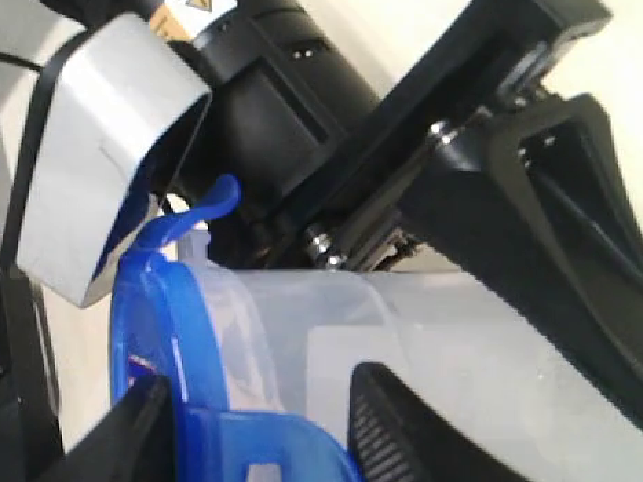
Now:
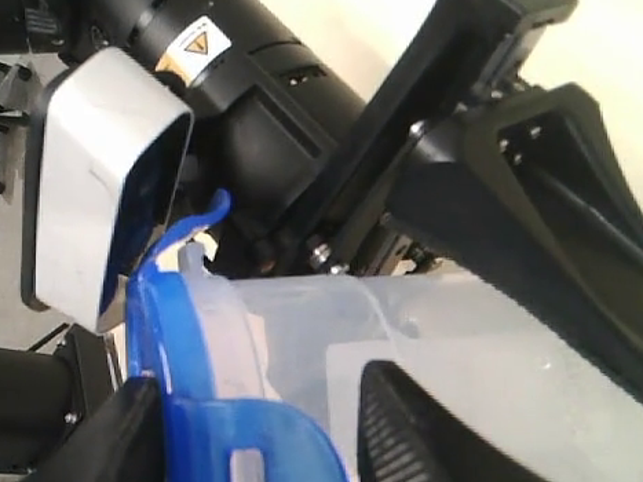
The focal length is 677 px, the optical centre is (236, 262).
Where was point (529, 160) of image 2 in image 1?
[538, 168]
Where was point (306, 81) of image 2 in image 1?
[310, 56]
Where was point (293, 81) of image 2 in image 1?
[298, 55]
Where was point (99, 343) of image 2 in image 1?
[26, 293]
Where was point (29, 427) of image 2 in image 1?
out of view
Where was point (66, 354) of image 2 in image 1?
out of view
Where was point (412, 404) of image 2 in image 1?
on the gripper
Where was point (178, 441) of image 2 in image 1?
moved
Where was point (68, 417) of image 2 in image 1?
out of view
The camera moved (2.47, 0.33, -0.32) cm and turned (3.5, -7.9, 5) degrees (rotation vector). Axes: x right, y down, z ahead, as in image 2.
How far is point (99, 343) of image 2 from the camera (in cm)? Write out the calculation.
Same point in image 1: (26, 293)
Lens distortion: small
Without the rotation = (26, 293) rotated by (-3.5, 7.9, -5) degrees = (129, 347)
Shift in x = 129 - 99 = 30 px
Pixels from centre = 129 - 236 = -107 px
Depth = (focal length · move right - pixels from centre · move ahead) / shift = (677 · 2.47 - (-107) · (-0.32)) / 30 = (1672.19 - 34.24) / 30 = 1637.95 / 30 = 54.6 cm
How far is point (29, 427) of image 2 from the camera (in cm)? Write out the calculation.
Same point in image 1: out of view, so can't triangulate
Estimated depth ≈ 49.7 cm
